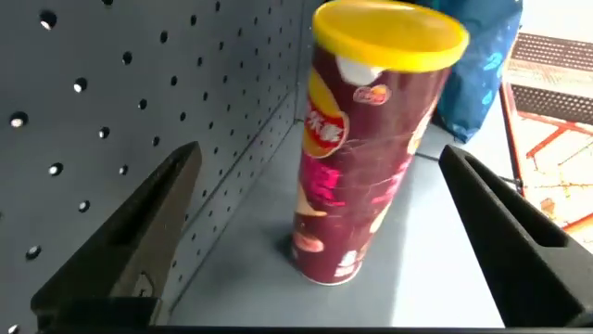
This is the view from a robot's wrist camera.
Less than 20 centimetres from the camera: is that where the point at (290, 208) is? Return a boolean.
False

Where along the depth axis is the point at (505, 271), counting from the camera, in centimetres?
Approx. 8 centimetres.

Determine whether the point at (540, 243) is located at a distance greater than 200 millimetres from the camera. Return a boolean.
False

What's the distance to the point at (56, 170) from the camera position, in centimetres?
Approx. 11 centimetres.

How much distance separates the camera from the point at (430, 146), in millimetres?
Approx. 356 millimetres.

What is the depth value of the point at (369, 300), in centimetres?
Approx. 22 centimetres.

